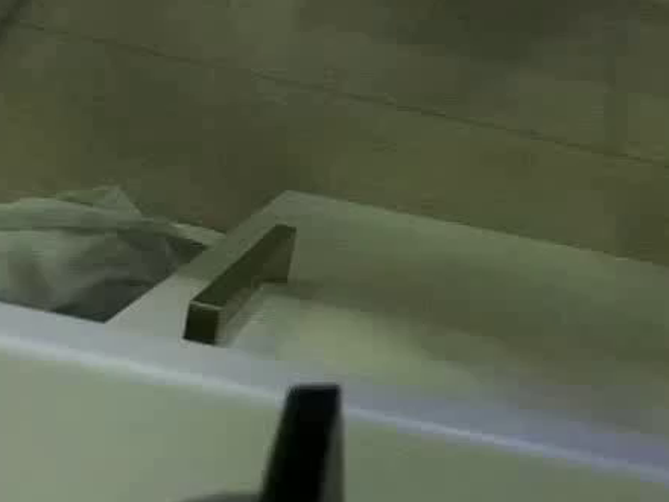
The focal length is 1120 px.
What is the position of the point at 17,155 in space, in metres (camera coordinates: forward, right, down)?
(1.058, -0.289, -0.086)

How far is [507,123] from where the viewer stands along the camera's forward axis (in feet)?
3.314

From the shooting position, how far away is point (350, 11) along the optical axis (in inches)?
39.86

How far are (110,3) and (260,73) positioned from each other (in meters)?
0.147

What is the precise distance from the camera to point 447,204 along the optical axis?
102.5cm

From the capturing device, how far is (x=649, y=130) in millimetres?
997

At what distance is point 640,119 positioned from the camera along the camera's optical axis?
3.269ft

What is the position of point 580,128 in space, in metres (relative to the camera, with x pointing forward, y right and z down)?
(1.003, 0.223, -0.111)

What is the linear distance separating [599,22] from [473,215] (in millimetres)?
206

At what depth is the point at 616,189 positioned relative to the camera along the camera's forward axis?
100.7 cm

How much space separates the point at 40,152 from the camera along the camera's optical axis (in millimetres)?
1056

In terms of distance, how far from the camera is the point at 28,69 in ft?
3.435

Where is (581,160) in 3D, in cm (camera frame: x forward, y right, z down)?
(100.7, 22.6, -8.3)

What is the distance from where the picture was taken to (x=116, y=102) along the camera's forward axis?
104.4cm
